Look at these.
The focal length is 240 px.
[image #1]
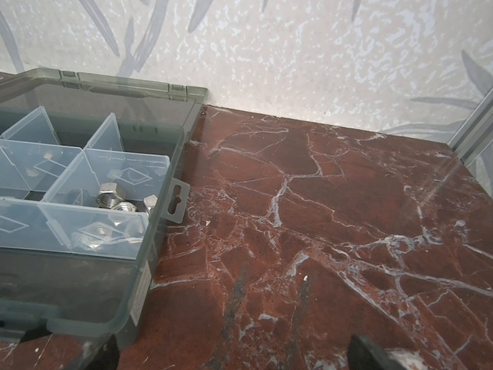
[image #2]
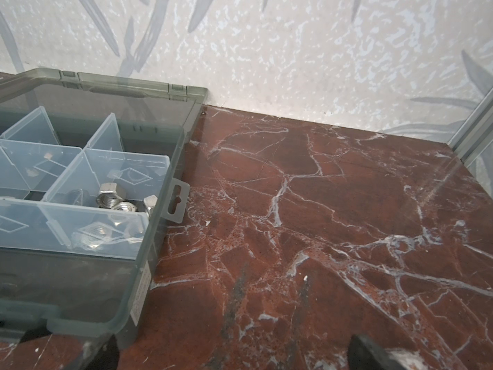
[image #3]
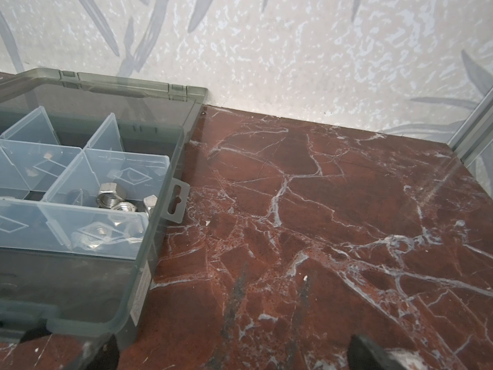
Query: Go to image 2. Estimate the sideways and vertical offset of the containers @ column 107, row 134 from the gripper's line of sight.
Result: Lining up the fingers on the containers @ column 107, row 134 means moving them 11.7 centimetres to the left and 4.6 centimetres up.
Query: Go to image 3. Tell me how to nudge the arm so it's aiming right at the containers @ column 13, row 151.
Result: Getting the TCP in line with the containers @ column 13, row 151 takes 18.4 centimetres to the left and 3.8 centimetres up.
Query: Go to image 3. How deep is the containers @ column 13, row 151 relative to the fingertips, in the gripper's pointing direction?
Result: The gripper's remaining advance to be level with the containers @ column 13, row 151 is 14.3 centimetres.
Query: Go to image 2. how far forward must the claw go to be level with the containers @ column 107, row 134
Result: For the fingertips to be even with the containers @ column 107, row 134, the arm must advance 17.6 centimetres.
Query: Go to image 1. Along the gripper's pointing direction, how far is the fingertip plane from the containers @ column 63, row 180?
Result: Depth-wise, along the approach, the containers @ column 63, row 180 lies in front of the fingers by 10.6 centimetres.
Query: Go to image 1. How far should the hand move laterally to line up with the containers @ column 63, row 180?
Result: Seen from the wrist camera, the containers @ column 63, row 180 is offset from the fingertips by 12.2 centimetres to the left.
